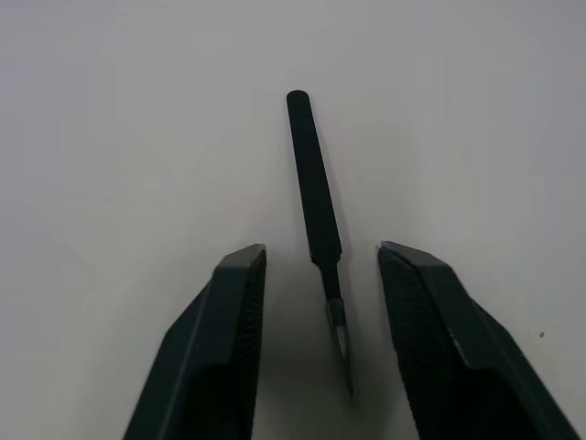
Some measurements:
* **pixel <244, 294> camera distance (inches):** 2.6
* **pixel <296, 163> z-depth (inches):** 4.4
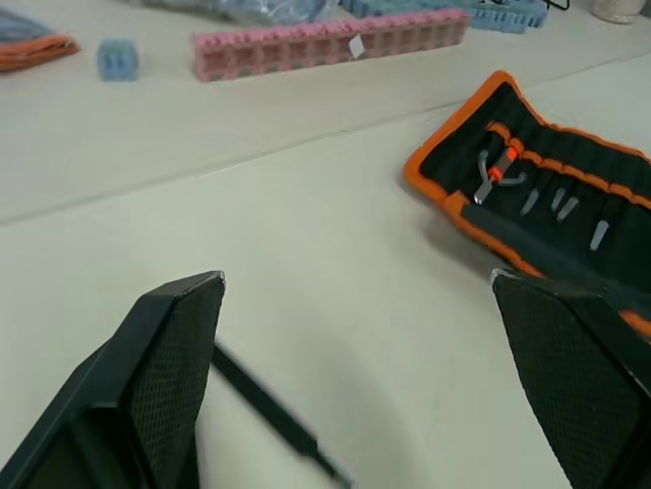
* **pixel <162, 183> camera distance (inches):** 9.2
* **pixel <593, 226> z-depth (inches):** 10.0
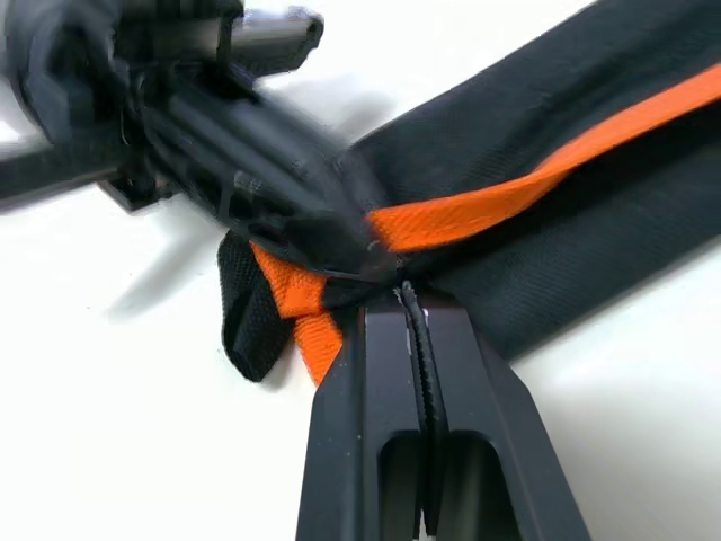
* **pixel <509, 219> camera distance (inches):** 4.1
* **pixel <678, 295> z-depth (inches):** 3.9
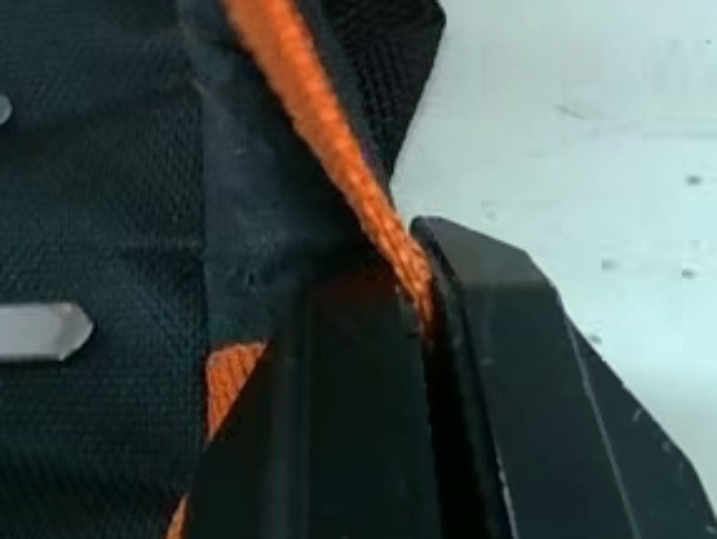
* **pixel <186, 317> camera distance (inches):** 4.2
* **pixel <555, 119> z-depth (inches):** 4.7
